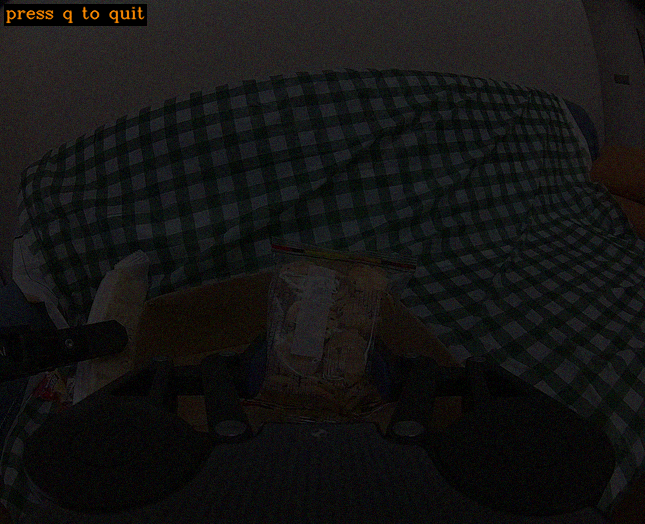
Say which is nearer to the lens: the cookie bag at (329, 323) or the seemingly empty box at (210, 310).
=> the cookie bag
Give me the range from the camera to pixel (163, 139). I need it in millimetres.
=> 532 millimetres
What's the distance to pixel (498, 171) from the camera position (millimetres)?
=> 672 millimetres
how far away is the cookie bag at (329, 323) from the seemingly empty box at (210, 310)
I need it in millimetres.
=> 296 millimetres
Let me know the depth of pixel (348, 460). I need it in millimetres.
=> 48 millimetres
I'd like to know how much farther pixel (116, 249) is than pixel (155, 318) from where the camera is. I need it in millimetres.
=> 166 millimetres
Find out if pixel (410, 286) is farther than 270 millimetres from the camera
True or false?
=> true
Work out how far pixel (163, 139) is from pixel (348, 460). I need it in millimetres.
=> 665 millimetres
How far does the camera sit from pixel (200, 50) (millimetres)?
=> 567 millimetres
